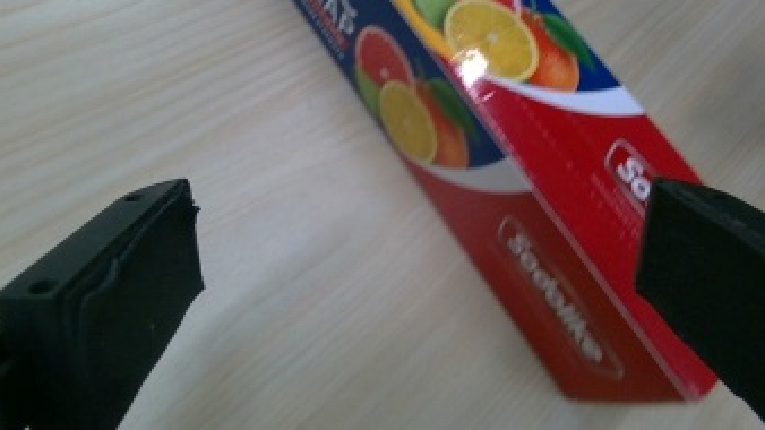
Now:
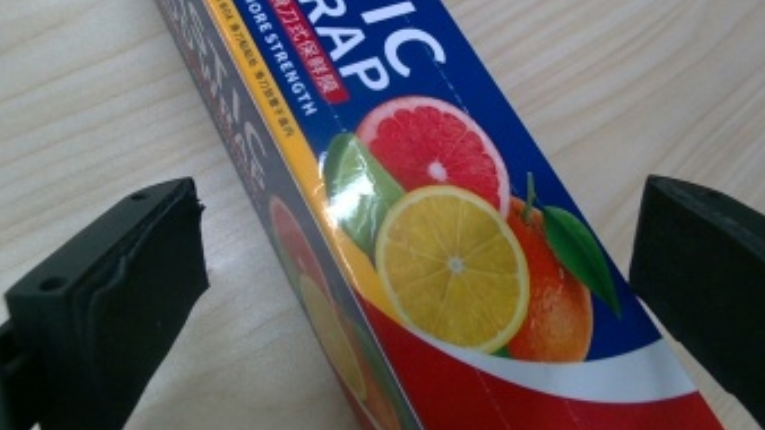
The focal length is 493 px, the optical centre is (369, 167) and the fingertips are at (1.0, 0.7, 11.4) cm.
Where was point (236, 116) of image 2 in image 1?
out of view
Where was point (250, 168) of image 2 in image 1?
[338, 23]
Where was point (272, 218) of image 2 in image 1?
[357, 54]
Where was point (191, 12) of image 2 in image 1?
out of view
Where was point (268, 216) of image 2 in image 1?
[355, 53]
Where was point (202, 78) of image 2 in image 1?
out of view
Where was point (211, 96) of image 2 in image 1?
out of view
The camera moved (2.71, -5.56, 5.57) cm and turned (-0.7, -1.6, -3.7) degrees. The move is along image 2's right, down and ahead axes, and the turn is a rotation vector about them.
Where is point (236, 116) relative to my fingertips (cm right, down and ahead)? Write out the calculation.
In image 1: out of view, so can't triangulate
Depth by eye ≈ 11.9 cm
Right of the camera = (x - centre x) * depth / focal length = (236 - 369) * 11.9 / 493 = -3.2 cm
Down from the camera = (y - centre y) * depth / focal length = (116 - 167) * 11.9 / 493 = -1.2 cm
Offset = (right, down, depth) - fingertips = (-3.2, -1.2, 11.9) - (1.0, 0.7, 11.4) = (-4.2, -1.9, 0.5) cm
Between the fingers? maybe
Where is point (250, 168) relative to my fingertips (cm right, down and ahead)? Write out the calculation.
In image 1: (338, 23)
Lens distortion: small
Without the rotation = (338, 23) rotated by (0.7, 1.6, 3.7) degrees = (361, 15)
Shift in y = 15 - 168 = -153 px
Pixels from centre = 15 - 167 = -152 px
Depth = (focal length * move down - pixels from centre * move ahead) / shift = (493 * (-5.56) - (-152) * 5.57) / (-153) = (-2741.08 - (-846.64)) / (-153) = -1894.44 / (-153) = 12.4 cm
Right of the camera = (x - centre x) * depth / focal length = (250 - 369) * 12.4 / 493 = -3.0 cm
Down from the camera = (y - centre y) * depth / focal length = (168 - 167) * 12.4 / 493 = 0.0 cm
Offset = (right, down, depth) - fingertips = (-3.0, 0.0, 12.4) - (1.0, 0.7, 11.4) = (-4.0, -0.7, 1.0) cm
Between the fingers? maybe
